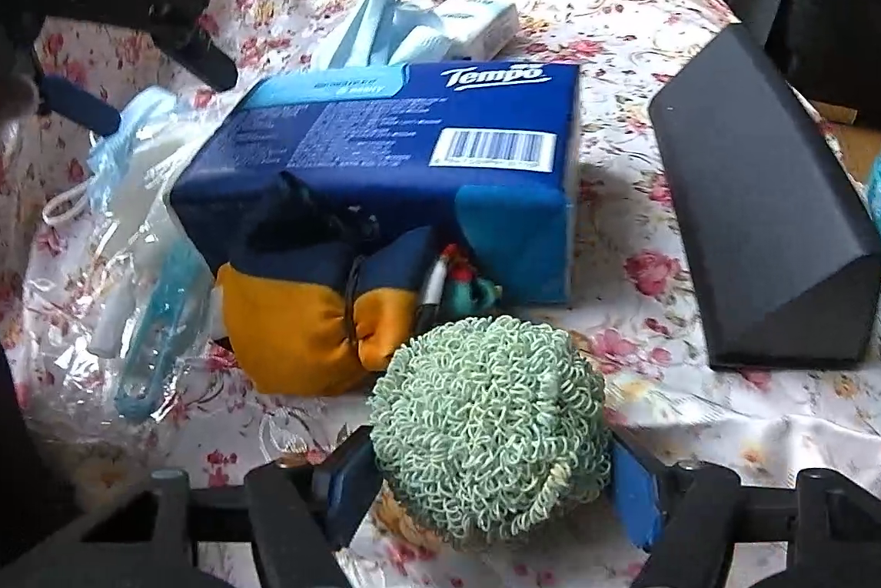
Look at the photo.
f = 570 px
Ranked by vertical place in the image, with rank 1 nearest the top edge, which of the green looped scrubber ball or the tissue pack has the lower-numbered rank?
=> the tissue pack
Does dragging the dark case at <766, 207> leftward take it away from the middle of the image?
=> no
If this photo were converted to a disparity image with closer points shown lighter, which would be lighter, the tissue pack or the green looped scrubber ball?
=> the green looped scrubber ball
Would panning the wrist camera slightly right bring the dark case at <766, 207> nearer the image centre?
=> yes
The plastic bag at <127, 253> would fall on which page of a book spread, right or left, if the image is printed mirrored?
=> right
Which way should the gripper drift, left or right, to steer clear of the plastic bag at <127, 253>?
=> right
